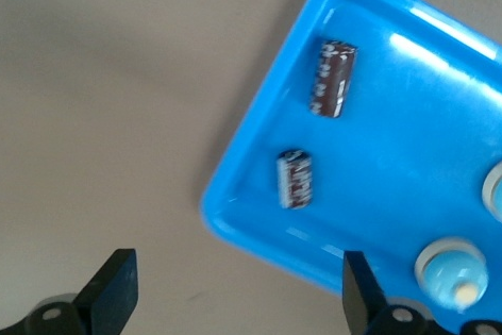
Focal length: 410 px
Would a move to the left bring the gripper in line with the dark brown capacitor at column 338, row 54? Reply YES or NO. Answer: NO.
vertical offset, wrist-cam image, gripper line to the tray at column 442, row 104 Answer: Up 60 mm.
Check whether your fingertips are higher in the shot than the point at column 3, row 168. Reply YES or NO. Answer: NO.
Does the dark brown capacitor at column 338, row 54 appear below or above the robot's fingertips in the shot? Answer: Above.
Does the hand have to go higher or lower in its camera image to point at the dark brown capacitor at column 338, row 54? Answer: Up.
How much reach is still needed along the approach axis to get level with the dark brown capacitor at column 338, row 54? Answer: 174 mm.
